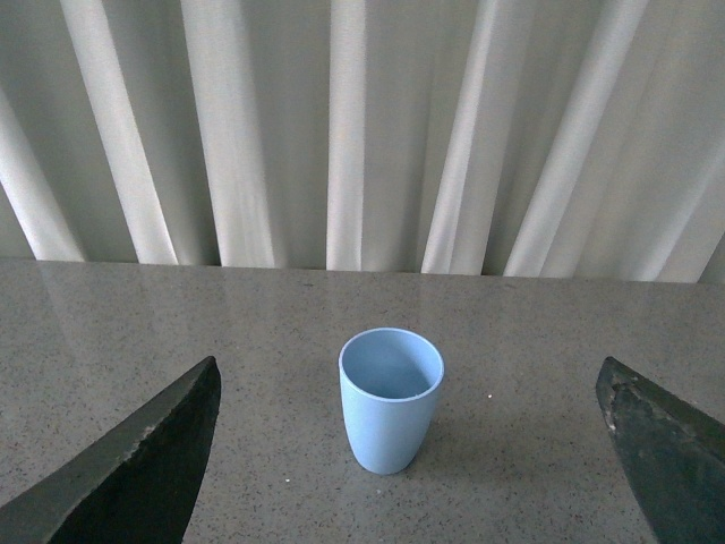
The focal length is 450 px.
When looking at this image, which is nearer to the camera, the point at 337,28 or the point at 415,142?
the point at 337,28

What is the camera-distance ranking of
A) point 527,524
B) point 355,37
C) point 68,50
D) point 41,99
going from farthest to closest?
point 41,99 > point 68,50 > point 355,37 > point 527,524

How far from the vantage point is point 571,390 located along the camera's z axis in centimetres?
47.0

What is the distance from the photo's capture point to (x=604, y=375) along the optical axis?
100 mm

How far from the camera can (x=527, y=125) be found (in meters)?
0.560

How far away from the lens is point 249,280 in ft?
2.083

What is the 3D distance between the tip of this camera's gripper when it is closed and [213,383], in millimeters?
41

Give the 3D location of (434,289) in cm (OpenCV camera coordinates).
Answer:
(10.0, 1.5, 62.9)

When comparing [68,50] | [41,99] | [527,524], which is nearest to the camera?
[527,524]

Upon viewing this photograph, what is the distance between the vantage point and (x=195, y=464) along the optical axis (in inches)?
3.45

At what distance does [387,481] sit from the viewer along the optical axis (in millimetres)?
375

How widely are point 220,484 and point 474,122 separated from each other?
45.4cm

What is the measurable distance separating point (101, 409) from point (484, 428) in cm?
36.4

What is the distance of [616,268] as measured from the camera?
676mm

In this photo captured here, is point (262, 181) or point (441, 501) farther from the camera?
point (262, 181)

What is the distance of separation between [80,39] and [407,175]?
0.401m

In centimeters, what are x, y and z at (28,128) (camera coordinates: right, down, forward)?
(-41.8, -18.8, 56.1)

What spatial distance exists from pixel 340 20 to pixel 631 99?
0.342 meters

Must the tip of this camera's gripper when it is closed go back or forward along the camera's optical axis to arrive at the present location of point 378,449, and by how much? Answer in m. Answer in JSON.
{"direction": "forward", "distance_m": 0.245}

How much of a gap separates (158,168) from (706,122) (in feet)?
2.198

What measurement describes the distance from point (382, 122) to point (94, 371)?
0.422 m

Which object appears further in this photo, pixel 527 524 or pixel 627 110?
pixel 627 110

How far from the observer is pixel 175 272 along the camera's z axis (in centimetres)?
64.7

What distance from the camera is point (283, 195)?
2.013 feet

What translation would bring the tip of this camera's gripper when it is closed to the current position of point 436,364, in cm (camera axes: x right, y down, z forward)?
(4.9, 4.5, 25.0)

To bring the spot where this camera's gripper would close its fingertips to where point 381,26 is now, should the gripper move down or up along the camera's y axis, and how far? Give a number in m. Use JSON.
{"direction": "up", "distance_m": 0.287}

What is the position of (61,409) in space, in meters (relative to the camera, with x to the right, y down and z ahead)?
(-0.287, 0.125, 0.427)
